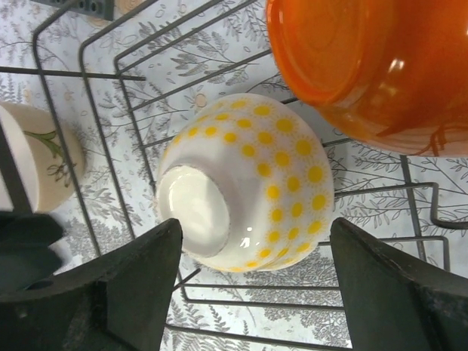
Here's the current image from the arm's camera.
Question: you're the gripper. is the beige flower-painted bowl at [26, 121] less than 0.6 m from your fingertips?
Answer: yes

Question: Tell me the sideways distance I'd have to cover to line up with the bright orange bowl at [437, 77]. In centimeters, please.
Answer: 4.5 cm to the right

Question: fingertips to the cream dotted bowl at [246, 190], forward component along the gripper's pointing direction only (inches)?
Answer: 0.8 in

